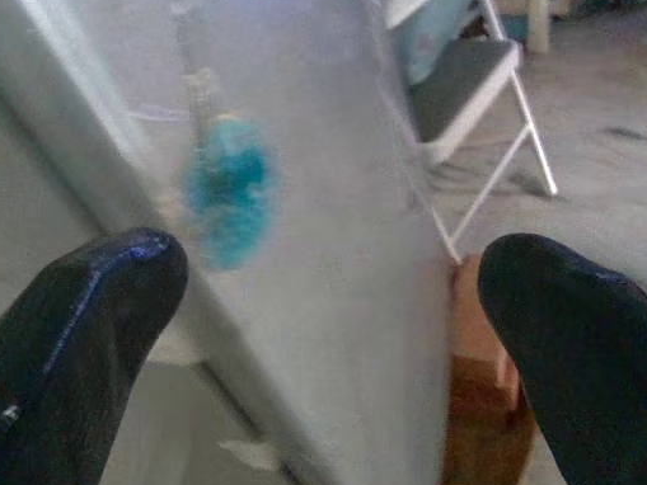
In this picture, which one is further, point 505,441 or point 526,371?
point 505,441

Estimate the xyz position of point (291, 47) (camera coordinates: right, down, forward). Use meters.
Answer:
(-0.023, -0.136, 0.354)

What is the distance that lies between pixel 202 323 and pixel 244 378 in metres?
0.05

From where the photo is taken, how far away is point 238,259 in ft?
0.91

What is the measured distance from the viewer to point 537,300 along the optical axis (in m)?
0.09

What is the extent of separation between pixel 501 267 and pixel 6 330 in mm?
82

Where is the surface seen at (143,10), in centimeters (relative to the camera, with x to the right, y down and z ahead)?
(-8.0, -10.3, 22.1)

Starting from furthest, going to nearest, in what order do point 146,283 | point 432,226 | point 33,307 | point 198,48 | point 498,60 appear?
point 498,60, point 432,226, point 198,48, point 146,283, point 33,307

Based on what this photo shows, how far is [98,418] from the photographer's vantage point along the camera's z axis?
0.232 ft

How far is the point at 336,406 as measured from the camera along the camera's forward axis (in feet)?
1.26

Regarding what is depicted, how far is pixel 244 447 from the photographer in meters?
0.35

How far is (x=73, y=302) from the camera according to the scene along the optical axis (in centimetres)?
6.4

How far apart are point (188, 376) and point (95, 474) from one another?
9.06 inches

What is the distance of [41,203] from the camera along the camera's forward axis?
0.692 feet

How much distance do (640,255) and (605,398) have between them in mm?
1108

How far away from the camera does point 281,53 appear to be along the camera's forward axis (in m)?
0.34

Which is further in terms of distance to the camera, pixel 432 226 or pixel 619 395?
pixel 432 226

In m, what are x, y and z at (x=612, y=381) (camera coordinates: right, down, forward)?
(0.038, 0.018, 0.070)

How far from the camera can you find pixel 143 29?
22.0 centimetres

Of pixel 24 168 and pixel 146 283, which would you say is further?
pixel 24 168

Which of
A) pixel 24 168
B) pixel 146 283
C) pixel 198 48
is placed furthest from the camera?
pixel 198 48

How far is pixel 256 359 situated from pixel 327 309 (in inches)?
3.92

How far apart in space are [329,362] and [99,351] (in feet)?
1.04
